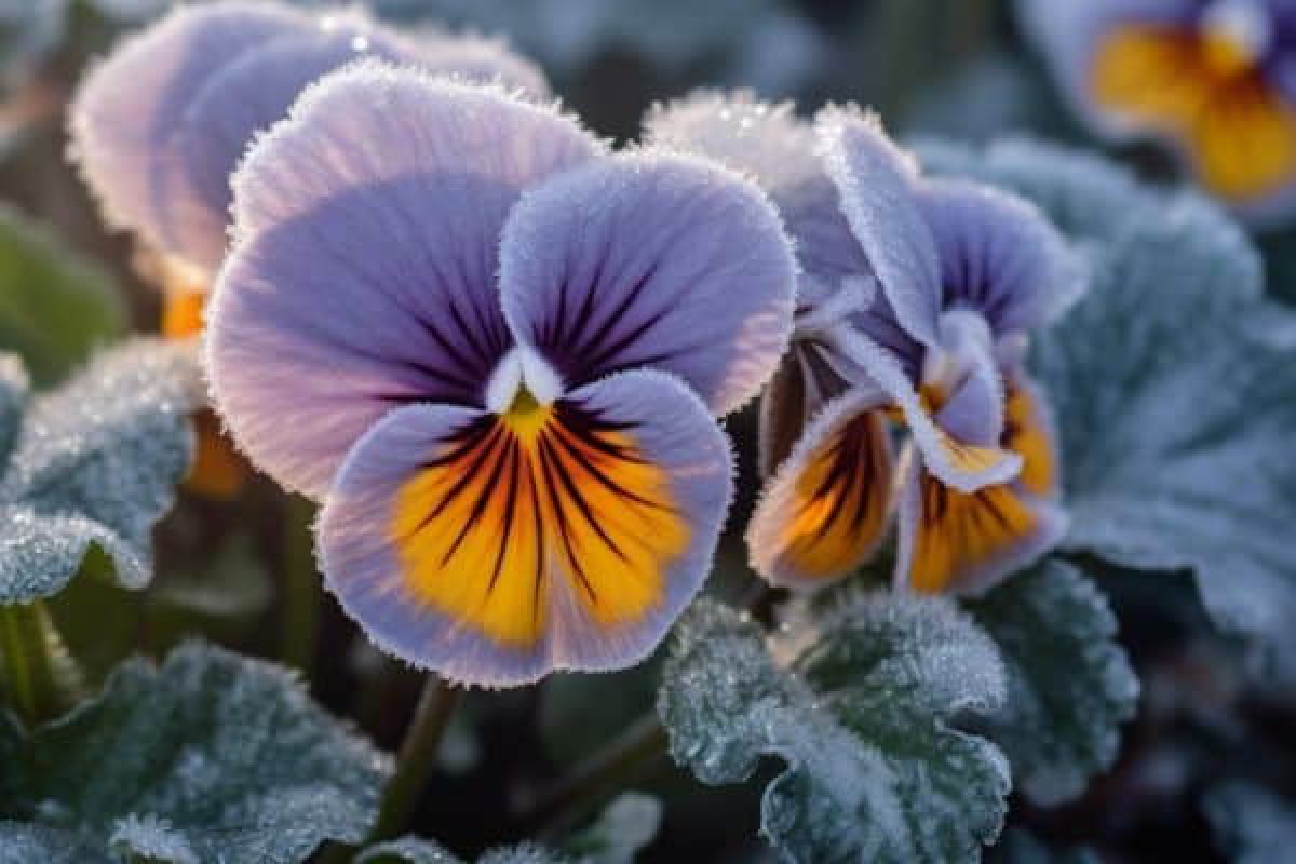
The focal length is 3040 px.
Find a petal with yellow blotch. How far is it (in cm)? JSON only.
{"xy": [530, 528], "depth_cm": 29.5}
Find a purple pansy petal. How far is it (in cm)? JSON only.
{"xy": [370, 260], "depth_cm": 28.6}
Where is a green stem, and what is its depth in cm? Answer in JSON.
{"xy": [299, 586], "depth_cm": 36.8}
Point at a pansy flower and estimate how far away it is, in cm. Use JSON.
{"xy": [495, 363], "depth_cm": 29.3}
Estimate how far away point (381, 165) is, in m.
0.285
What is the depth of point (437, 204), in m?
0.287
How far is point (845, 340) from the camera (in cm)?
29.7
